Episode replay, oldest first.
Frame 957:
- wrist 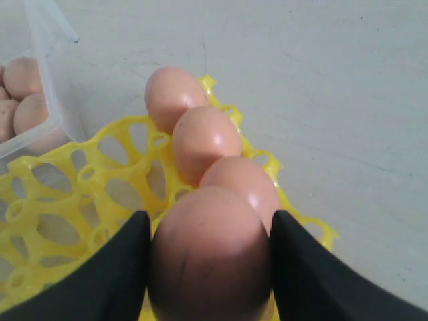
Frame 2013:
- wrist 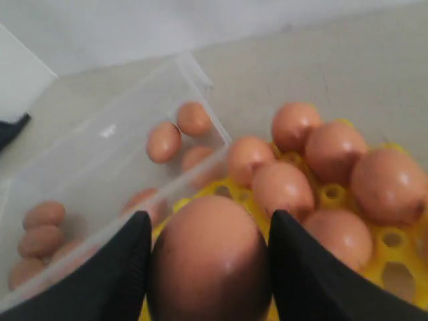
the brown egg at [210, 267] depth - 0.095 meters
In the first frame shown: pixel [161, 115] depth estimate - 0.219 meters
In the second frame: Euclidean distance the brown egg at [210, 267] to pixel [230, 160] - 0.179 meters
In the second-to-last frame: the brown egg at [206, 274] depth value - 0.092 meters
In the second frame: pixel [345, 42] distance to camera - 0.410 meters
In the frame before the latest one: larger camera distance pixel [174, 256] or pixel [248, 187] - Pixel [248, 187]
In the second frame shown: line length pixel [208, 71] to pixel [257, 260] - 0.480 meters
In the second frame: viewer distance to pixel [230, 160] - 0.272 meters
